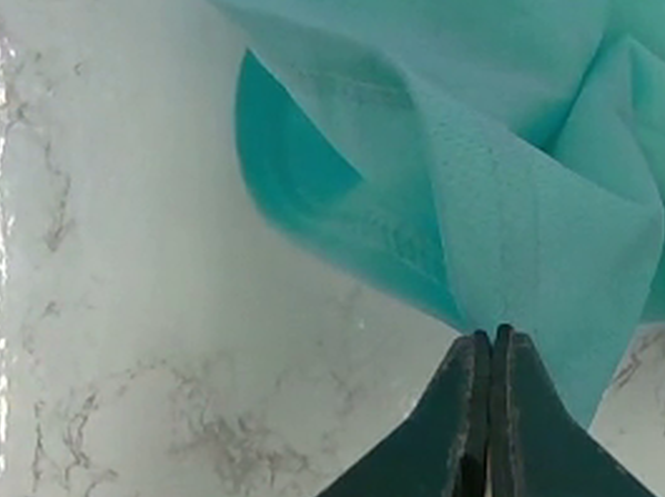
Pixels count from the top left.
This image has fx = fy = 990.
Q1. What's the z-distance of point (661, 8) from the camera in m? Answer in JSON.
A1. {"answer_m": 0.278}

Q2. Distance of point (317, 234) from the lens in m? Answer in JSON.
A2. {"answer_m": 0.283}

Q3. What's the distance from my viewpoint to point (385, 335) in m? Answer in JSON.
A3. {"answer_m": 0.308}

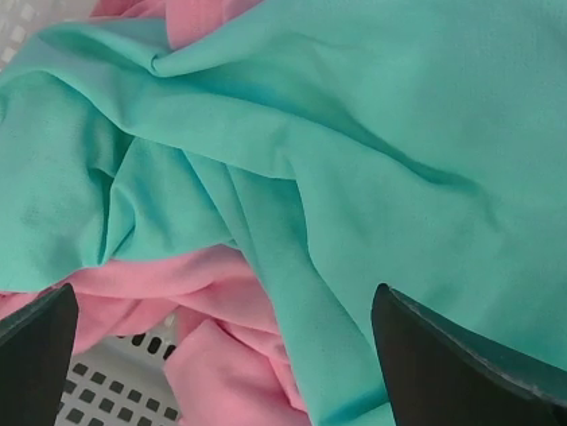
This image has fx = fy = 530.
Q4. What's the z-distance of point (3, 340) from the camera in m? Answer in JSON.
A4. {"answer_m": 0.098}

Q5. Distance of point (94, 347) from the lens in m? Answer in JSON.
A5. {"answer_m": 0.267}

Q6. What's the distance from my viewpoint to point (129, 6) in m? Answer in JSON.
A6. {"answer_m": 0.234}

